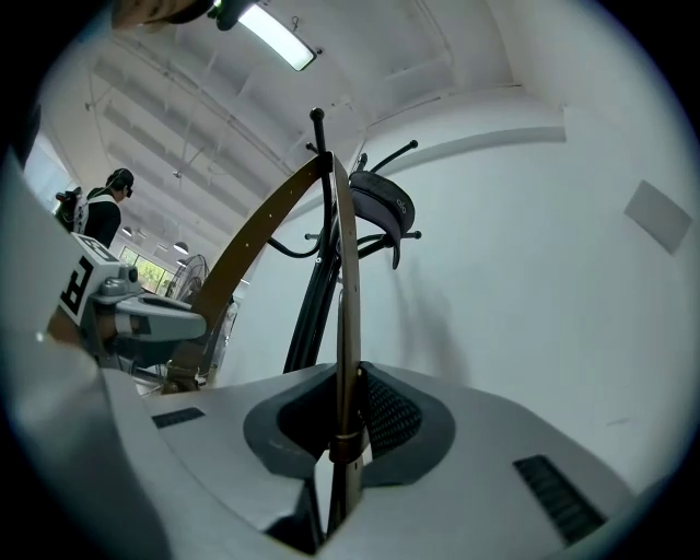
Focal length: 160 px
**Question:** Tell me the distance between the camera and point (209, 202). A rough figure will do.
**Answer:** 3189 mm.

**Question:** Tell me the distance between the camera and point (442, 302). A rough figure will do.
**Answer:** 419 mm.

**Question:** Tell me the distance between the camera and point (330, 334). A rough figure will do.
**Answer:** 586 mm.

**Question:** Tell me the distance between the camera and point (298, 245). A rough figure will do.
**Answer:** 1057 mm.

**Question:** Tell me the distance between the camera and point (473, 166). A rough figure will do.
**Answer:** 533 mm.

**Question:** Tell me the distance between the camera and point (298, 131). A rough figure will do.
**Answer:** 1684 mm.

